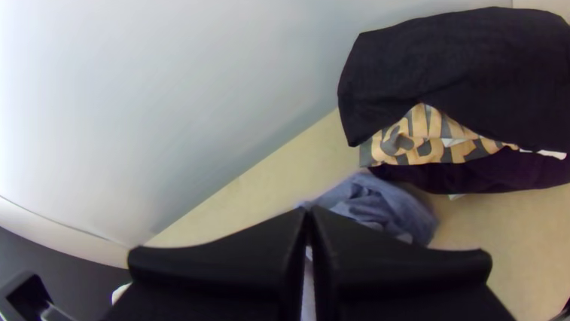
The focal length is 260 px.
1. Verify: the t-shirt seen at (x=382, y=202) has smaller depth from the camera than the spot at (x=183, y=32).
Yes.
